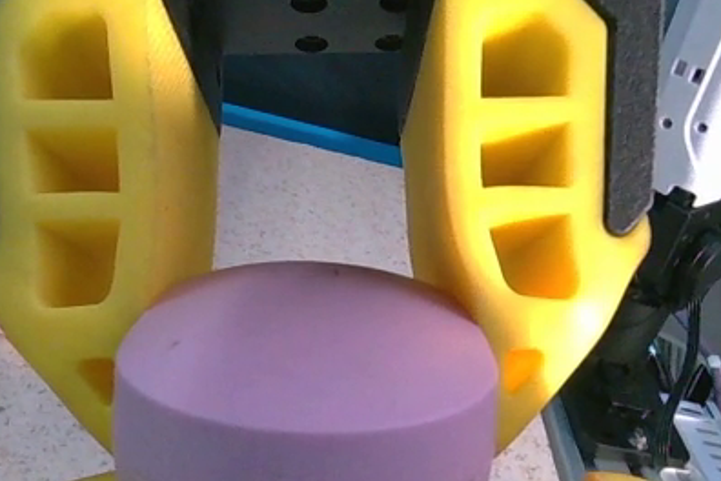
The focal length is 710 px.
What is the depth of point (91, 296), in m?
0.091
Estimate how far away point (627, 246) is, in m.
0.087
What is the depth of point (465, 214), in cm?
8.5
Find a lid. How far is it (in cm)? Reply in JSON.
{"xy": [292, 392], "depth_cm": 6.5}
